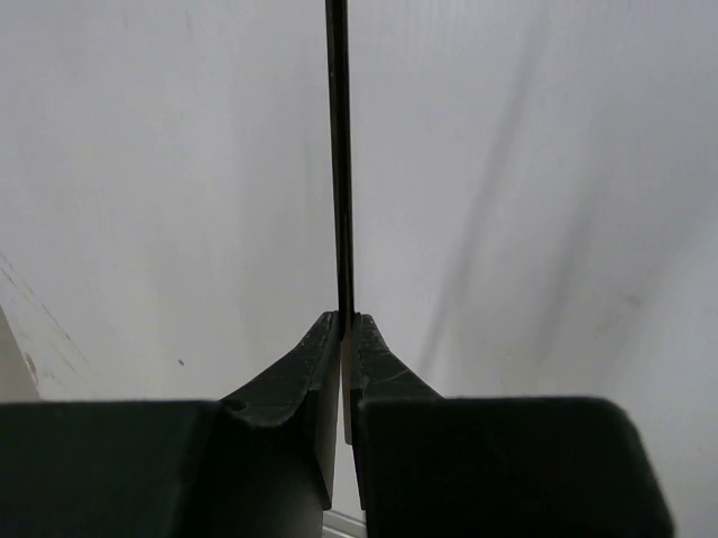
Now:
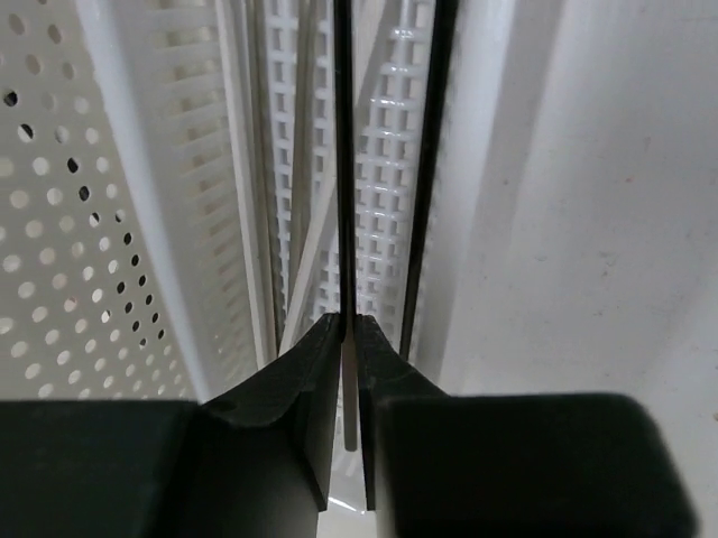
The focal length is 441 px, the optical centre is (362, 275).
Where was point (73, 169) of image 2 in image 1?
out of view
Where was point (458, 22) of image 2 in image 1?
out of view
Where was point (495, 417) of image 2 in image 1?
on the gripper
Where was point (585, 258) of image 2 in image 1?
out of view
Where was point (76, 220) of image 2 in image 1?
out of view
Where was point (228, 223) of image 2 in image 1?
out of view
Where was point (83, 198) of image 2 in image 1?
out of view
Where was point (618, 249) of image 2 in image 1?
out of view
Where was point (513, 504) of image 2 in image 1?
on the gripper
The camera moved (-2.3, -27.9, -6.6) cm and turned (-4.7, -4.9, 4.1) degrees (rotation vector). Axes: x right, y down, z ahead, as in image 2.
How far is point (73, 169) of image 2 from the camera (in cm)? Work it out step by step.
Match in image 1: out of view, so can't triangulate
Estimated depth: about 12.6 cm
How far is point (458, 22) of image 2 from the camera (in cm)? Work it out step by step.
Match in image 1: out of view, so can't triangulate
Estimated depth: about 11.6 cm
